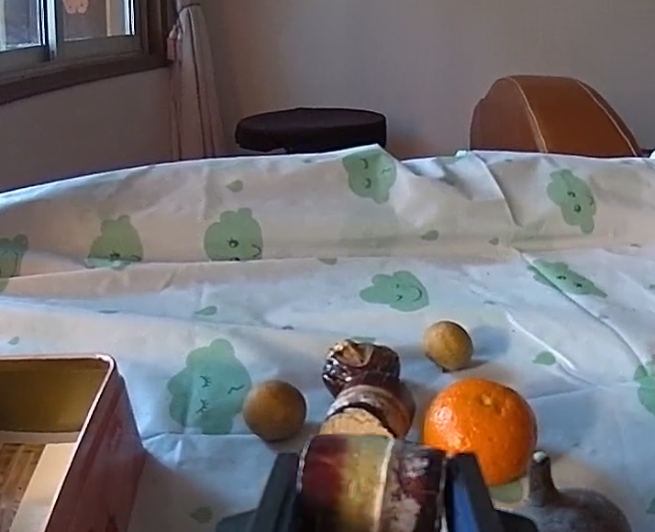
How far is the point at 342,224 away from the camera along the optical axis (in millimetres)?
427

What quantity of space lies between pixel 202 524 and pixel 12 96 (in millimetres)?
1576

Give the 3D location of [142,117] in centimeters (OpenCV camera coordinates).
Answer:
(-73.5, -59.6, 209.7)

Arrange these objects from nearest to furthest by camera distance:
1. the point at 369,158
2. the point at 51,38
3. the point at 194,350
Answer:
the point at 194,350, the point at 369,158, the point at 51,38

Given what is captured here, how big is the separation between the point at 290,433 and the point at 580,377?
6.03 inches

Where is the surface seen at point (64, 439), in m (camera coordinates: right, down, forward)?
(-0.123, 0.076, 0.230)

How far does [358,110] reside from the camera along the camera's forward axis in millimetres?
2301

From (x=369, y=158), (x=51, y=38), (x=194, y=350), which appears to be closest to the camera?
(x=194, y=350)

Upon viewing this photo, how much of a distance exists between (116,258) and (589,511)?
369 millimetres

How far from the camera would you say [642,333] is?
0.976 feet

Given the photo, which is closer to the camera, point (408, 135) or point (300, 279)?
point (300, 279)

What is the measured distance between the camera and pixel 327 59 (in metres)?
2.44

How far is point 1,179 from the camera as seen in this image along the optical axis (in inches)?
53.76

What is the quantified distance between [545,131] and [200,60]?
1536mm

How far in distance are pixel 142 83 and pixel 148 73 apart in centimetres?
5.9

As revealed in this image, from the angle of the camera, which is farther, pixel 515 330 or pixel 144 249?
pixel 144 249

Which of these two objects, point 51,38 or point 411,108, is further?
point 411,108

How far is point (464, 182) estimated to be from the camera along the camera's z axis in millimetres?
454

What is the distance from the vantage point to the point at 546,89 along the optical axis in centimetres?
141.6

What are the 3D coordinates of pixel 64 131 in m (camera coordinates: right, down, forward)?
(-0.847, -0.447, 1.637)

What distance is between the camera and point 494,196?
44.4 cm

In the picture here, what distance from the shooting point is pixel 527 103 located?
1.38 m

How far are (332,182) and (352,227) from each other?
4.7 centimetres
